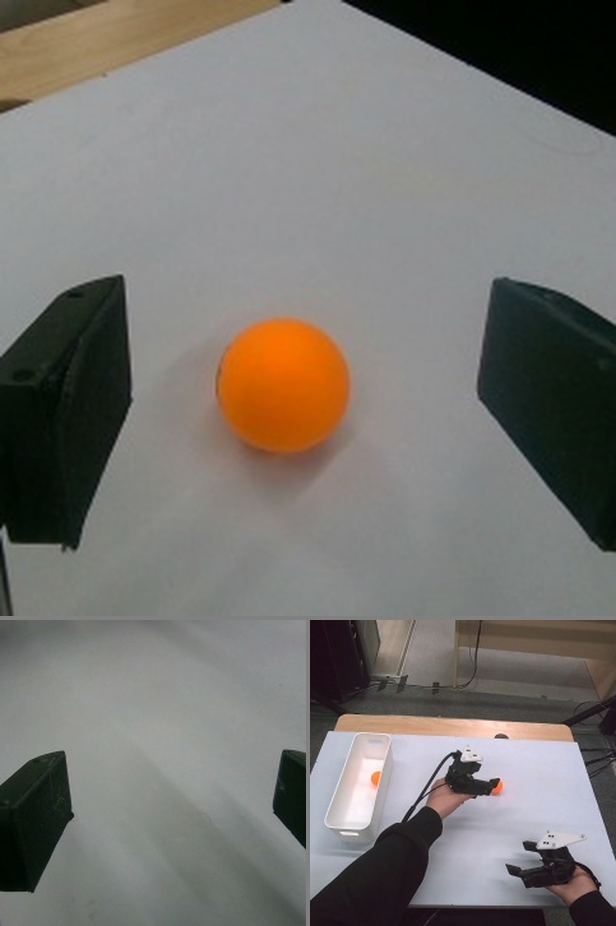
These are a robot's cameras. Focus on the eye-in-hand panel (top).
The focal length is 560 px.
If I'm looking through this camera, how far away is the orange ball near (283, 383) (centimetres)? 15.5cm
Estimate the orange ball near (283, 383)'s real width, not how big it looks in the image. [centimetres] 3.8cm
